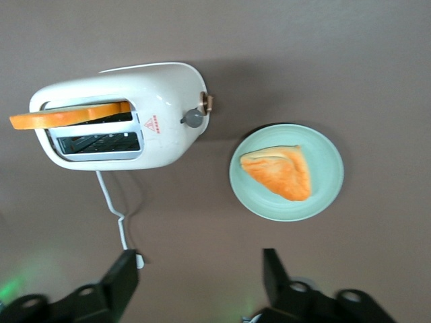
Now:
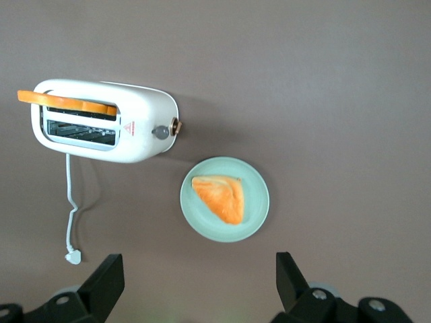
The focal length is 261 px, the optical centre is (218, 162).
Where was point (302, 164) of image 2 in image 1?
[379, 109]
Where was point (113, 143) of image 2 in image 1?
[138, 147]
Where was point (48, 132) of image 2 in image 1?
[63, 152]
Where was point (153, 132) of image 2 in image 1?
[182, 121]
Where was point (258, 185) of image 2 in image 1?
[323, 148]
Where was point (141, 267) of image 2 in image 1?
[206, 260]
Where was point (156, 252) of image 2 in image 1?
[219, 243]
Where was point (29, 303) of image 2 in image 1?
hidden
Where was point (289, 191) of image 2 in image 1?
[366, 146]
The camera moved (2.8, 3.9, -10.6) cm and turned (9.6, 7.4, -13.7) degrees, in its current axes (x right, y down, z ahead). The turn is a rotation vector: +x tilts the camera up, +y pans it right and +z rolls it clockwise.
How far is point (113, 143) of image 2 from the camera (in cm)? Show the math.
Same point in image 1: (138, 147)
Lens distortion: small
With the camera's turn undone = (138, 147) rotated by (-9.6, -7.4, 13.7) degrees = (101, 167)
Shift in y = 167 − 143 = 24 px
Pixels from centre = 167 − 162 = 5 px
Depth = (focal length × move down − pixels from centre × move ahead) / shift = (261 × 3.9 − 5 × (-10.6)) / 24 = (1017.9 − (-53)) / 24 = 1070.9 / 24 = 44.6 cm
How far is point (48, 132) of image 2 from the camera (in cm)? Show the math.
Same point in image 1: (63, 152)
Lens distortion: small
With the camera's turn undone = (63, 152) rotated by (-9.6, -7.4, 13.7) degrees = (17, 153)
Shift in x = 17 − 48 = -31 px
Pixels from centre = 17 − 218 = -201 px
Depth = (focal length × move right − pixels from centre × move ahead) / shift = (261 × 2.8 − (-201) × (-10.6)) / (-31) = (730.8 − 2130.6) / (-31) = -1399.8 / (-31) = 45.2 cm
